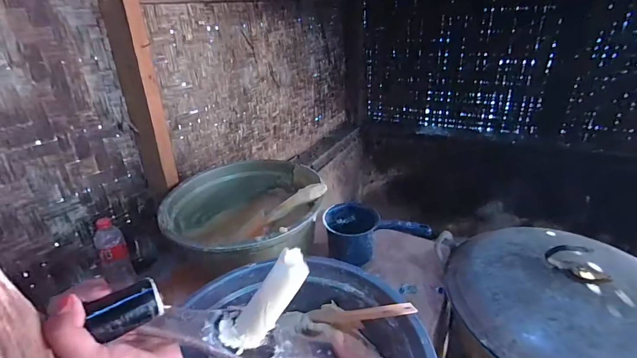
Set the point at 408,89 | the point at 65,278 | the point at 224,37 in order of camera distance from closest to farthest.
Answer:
1. the point at 65,278
2. the point at 224,37
3. the point at 408,89

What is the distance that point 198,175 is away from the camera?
3.128 ft

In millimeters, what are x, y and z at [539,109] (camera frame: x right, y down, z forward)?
(1168, -368, 1738)

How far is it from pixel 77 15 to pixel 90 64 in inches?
4.15

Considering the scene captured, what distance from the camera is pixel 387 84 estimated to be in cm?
204.9

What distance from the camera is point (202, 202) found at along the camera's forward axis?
96.4 cm

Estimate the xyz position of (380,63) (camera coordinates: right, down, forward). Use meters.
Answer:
(0.384, -0.710, 2.024)

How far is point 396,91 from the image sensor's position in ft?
6.683

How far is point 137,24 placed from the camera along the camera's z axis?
0.762m

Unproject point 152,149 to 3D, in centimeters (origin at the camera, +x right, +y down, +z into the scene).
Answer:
(-45.7, -8.3, 90.9)

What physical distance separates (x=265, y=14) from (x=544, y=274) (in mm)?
1223

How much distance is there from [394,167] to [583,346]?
1674 mm

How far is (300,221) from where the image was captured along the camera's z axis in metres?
0.794

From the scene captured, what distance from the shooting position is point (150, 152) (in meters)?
0.923

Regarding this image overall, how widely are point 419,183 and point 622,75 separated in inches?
45.12

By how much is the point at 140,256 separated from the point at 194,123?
0.452 metres

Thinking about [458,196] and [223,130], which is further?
[458,196]

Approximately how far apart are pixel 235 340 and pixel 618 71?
2037 millimetres

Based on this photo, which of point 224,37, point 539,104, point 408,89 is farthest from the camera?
point 408,89

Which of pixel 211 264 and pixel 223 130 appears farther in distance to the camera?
pixel 223 130

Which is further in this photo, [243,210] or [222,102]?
[222,102]

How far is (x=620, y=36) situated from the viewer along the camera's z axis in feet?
4.911

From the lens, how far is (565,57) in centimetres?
160.7
